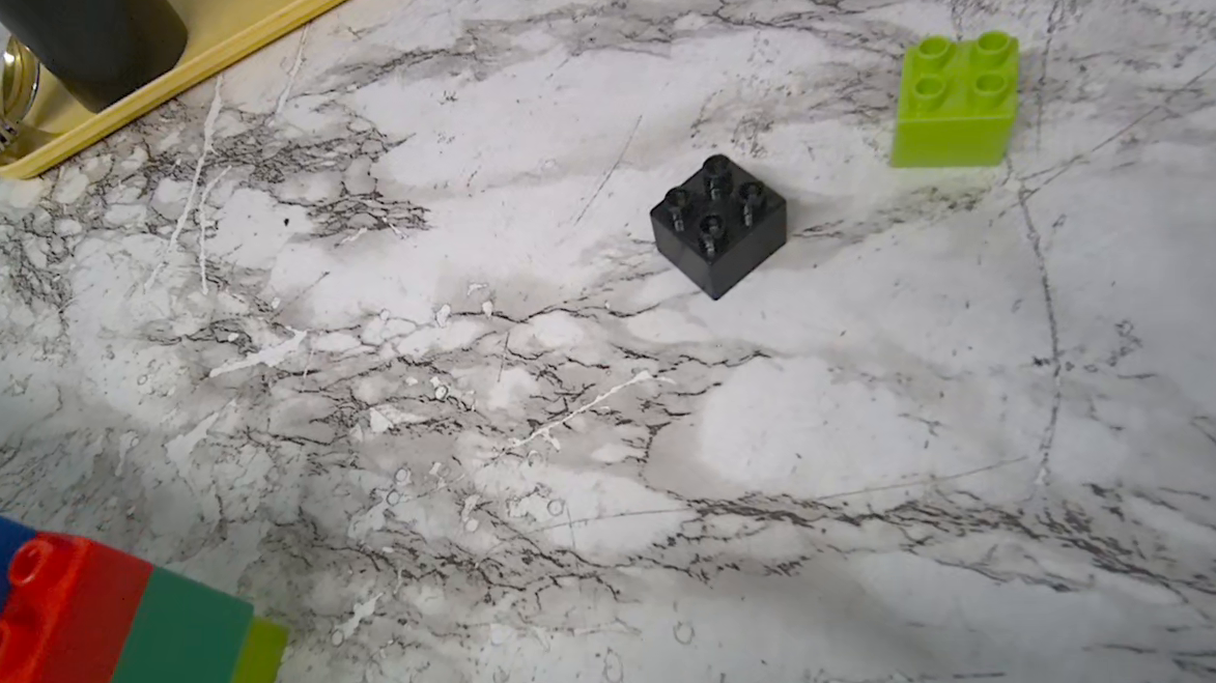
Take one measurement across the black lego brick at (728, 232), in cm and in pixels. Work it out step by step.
Real size ≈ 3.5 cm
Edge pixels: (682, 186), (760, 263)
Size in the image = sqrt((760 - 682)^2 + (263 - 186)^2) = 110 px
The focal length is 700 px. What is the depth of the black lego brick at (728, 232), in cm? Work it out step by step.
Distance = focal length * real size / size in the image = 700 * 3.5 / 110 = 22.3 cm
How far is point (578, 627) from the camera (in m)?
0.206
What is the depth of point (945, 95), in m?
0.219
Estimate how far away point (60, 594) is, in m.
0.149
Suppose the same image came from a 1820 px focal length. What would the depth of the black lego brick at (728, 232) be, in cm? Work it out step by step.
Distance = focal length * real size / size in the image = 1820 * 3.5 / 110 = 57.9 cm
